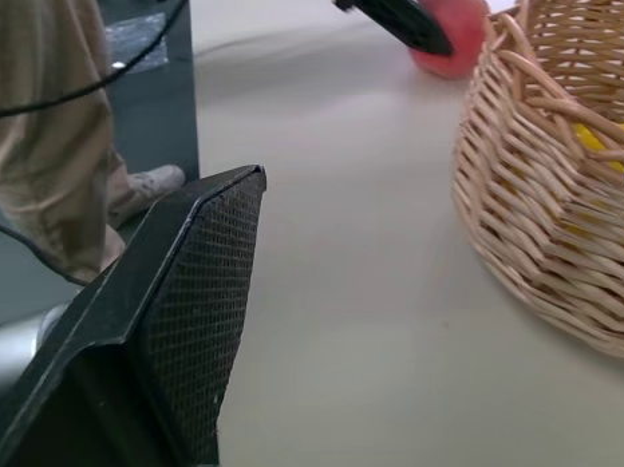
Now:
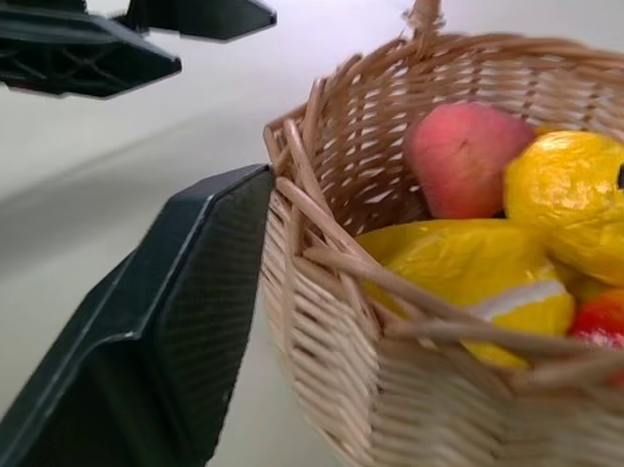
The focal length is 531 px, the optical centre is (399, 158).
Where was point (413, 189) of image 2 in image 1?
hidden
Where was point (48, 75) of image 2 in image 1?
out of view
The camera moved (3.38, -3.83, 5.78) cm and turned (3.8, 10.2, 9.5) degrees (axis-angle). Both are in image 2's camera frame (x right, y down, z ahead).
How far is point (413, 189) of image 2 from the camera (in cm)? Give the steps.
Match in image 1: hidden, so can't triangulate
Depth ≈ 27.4 cm
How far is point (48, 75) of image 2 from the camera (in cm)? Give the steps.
Match in image 1: out of view, so can't triangulate
Depth ≈ 18.2 cm
